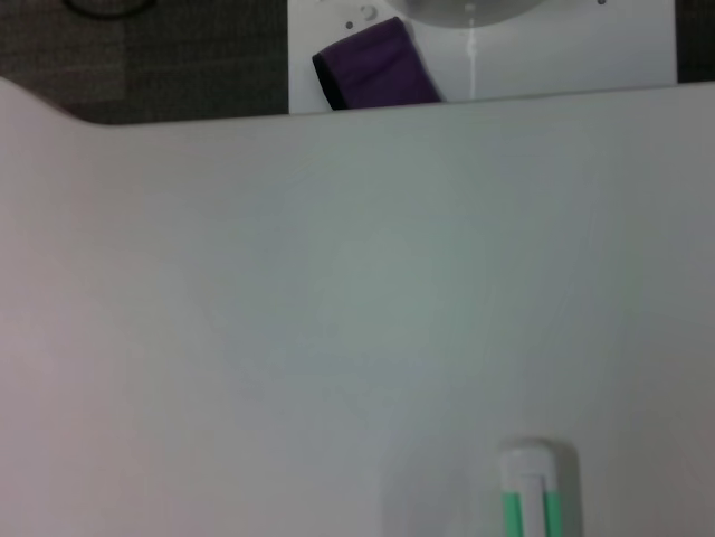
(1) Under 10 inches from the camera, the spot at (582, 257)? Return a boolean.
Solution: true
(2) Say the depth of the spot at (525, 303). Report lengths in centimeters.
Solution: 20.8 centimeters
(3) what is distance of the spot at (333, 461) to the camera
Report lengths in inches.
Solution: 8.6 inches
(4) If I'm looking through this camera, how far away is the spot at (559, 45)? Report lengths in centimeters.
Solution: 70.7 centimeters
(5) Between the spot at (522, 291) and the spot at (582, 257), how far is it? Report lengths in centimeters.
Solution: 2.0 centimeters
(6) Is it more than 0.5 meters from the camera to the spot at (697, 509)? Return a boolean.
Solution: false
